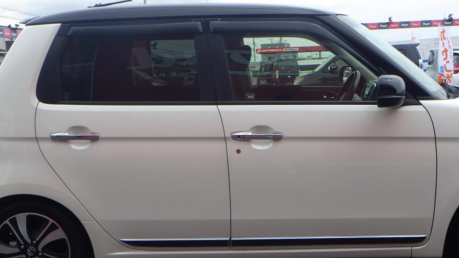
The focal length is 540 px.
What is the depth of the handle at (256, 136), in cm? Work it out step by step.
Opposite edges: (230, 136), (282, 136)
Real size: about 26.3 cm
Size in pixels = 282 - 230 = 52 px
Depth = focal length * real size / size in pixels = 540 * 26.3 / 52 = 273.1 cm
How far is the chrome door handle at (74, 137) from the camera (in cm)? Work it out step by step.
Opposite edges: (49, 137), (99, 137)
Real size: about 25.2 cm
Size in pixels = 99 - 49 = 50 px
Depth = focal length * real size / size in pixels = 540 * 25.2 / 50 = 272.2 cm
